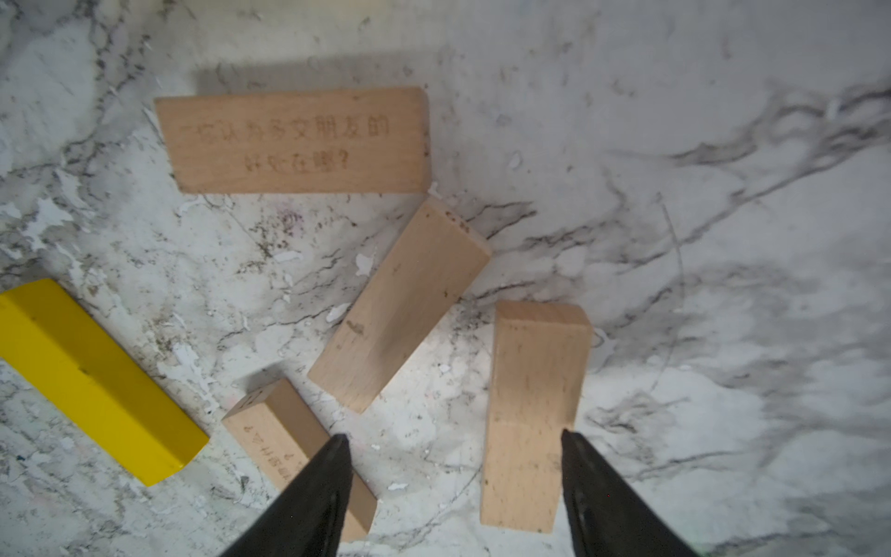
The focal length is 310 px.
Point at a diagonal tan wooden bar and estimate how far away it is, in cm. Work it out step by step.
Position in the image: (399, 308)
Edges: (367, 284), (429, 331)
Apparent span = sqrt((429 - 367)**2 + (331 - 284)**2) = 78 px
Physical span ~ 2.4 cm
Depth = focal length * physical span / apparent span = 310 * 2.4 / 78 = 9.5 cm
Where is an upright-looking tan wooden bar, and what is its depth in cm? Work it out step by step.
Position in the image: (534, 410)
Edges: (487, 413), (574, 420)
Apparent span = sqrt((574 - 487)**2 + (420 - 413)**2) = 87 px
Physical span ~ 2.9 cm
Depth = focal length * physical span / apparent span = 310 * 2.9 / 87 = 10.3 cm
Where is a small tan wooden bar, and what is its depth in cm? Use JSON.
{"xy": [293, 449], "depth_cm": 12.6}
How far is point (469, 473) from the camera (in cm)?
14.0
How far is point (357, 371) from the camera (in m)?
0.109
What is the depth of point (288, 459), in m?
0.128
